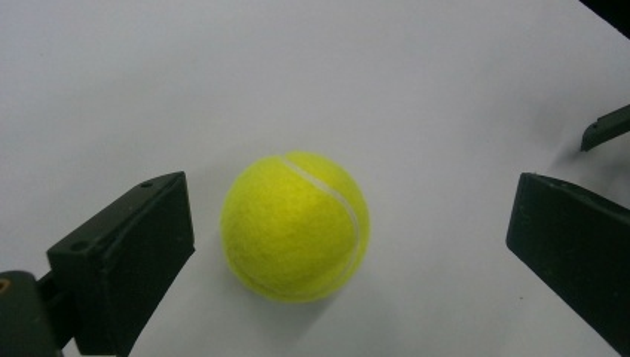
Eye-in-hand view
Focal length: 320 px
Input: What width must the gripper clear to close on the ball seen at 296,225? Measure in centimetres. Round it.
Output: 6 centimeters.
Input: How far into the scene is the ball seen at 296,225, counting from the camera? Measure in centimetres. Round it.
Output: 12 centimeters.
